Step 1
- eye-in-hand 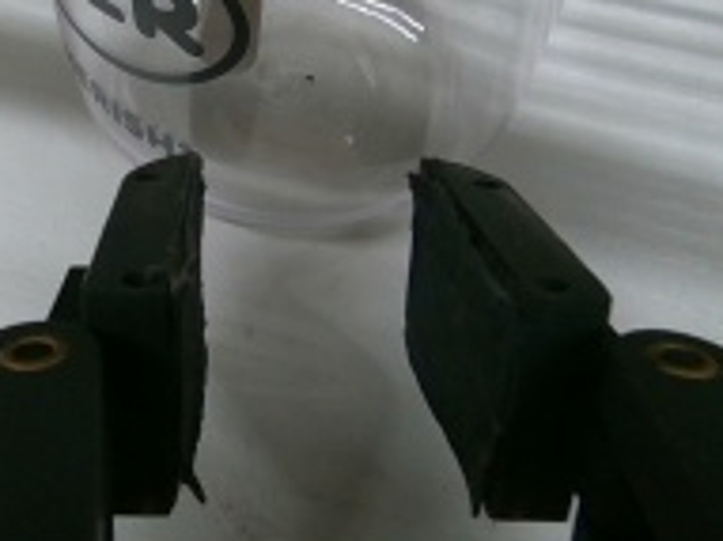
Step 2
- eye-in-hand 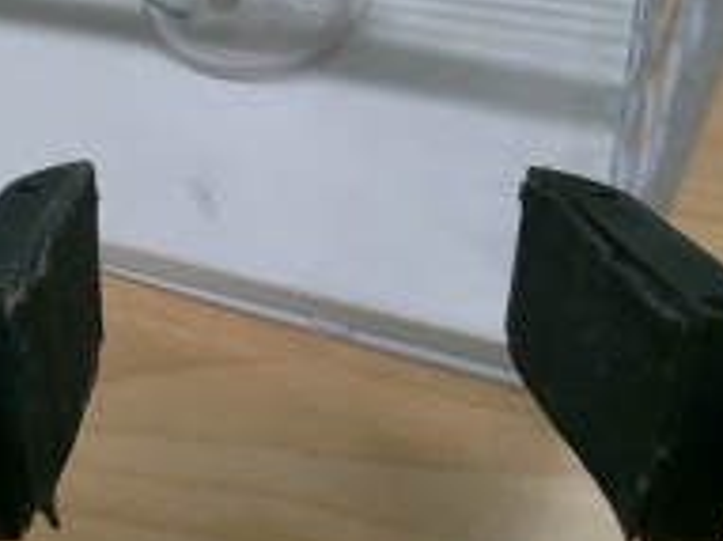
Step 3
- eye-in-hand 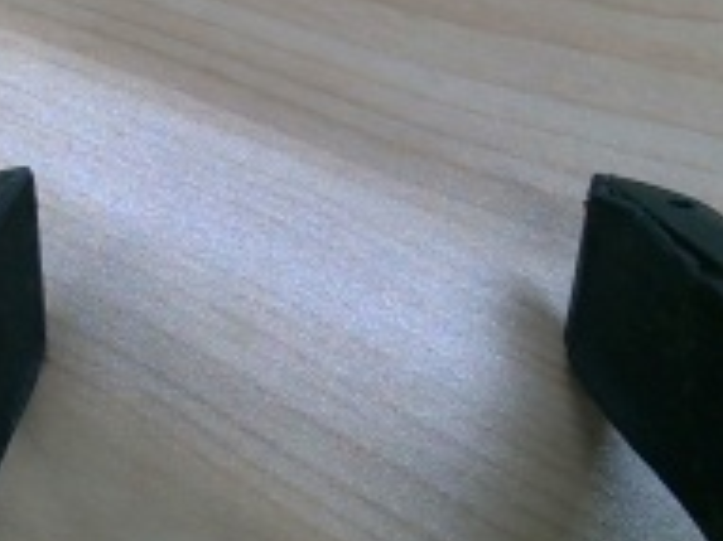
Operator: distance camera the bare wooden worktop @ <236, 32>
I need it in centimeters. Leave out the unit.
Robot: 12.5
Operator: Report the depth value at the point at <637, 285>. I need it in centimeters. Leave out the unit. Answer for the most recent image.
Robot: 8.5
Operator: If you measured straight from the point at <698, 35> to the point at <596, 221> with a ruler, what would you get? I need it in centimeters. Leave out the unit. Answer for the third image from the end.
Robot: 4.9
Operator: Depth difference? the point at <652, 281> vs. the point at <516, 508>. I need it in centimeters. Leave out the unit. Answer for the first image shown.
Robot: 4.9
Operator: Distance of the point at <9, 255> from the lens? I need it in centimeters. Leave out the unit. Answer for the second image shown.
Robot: 7.6
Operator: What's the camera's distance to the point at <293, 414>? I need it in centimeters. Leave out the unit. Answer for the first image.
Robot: 11.5
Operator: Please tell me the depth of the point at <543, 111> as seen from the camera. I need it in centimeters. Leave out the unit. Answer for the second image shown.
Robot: 22.9
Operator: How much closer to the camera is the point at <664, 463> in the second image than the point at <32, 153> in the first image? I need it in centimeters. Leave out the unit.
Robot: 4.8
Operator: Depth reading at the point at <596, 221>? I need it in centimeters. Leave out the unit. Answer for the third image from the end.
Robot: 13.6
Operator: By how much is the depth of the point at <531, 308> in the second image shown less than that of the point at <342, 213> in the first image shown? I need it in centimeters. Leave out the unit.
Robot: 2.5
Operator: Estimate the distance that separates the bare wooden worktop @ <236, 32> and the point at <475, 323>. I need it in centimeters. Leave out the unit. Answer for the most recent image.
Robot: 5.7
